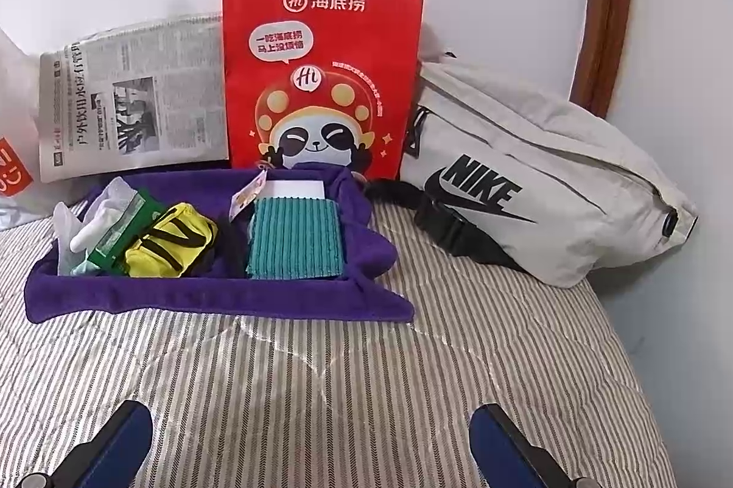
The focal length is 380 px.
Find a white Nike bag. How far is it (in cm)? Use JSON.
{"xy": [565, 195], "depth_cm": 31.6}
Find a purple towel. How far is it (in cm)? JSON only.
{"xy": [352, 296], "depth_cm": 32.6}
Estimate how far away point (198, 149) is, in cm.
45.4
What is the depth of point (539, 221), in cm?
34.4
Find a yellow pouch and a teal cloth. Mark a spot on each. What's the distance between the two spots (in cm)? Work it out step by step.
Yellow pouch: at (173, 244), depth ~ 36.5 cm
Teal cloth: at (295, 236), depth ~ 35.2 cm
Gap across the image ~ 12.7 cm
Depth gap = 36.5 - 35.2 = 1.3 cm
Distance = sqrt(gap across the image**2 + depth gap**2) = sqrt(12.7**2 + 1.3**2) = 12.8 cm
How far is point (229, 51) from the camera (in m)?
0.368
